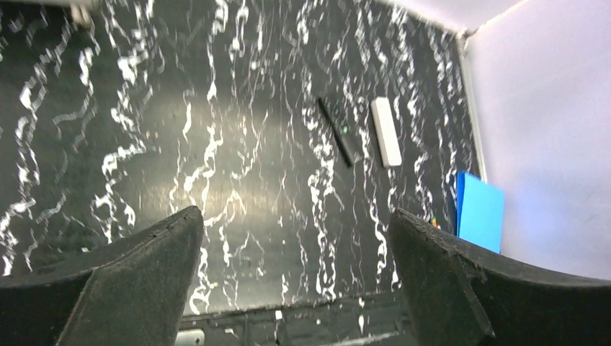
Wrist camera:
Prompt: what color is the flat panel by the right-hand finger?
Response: It's bright blue.

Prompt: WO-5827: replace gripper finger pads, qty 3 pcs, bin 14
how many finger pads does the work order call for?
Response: It calls for 3 pcs.

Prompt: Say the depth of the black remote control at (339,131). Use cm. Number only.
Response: 62.7

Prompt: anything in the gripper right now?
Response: No, the fingers are open with nothing between them.

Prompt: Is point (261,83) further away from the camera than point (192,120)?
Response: yes

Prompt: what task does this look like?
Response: It isn't clear from this one frame, but it could be picking up one of the slim items on the dark veined surface.

